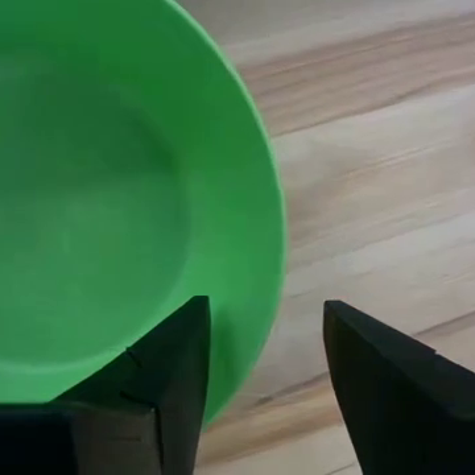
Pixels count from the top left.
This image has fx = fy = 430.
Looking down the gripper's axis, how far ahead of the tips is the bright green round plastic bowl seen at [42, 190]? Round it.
3 centimetres
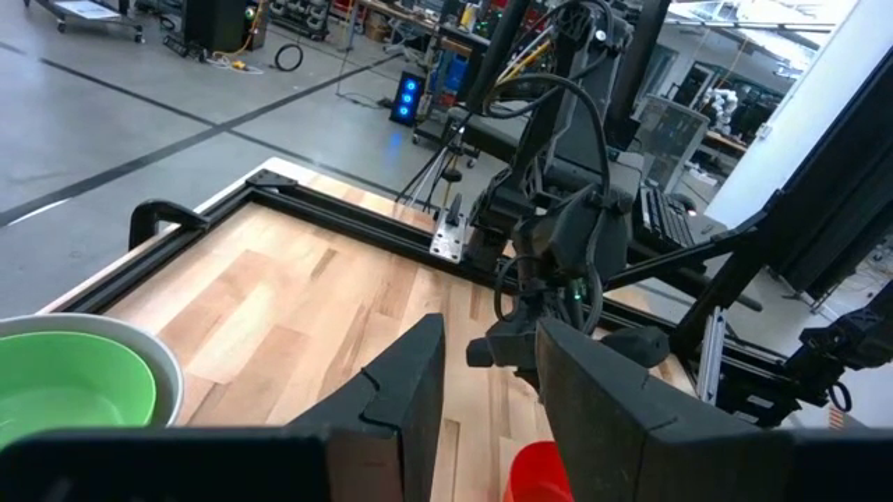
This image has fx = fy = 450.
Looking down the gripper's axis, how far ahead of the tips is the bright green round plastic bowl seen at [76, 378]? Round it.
18 centimetres
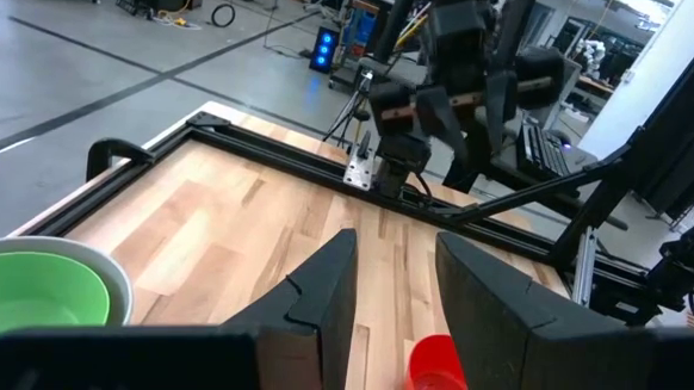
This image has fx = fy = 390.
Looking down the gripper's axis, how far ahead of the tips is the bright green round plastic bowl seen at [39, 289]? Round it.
17 centimetres
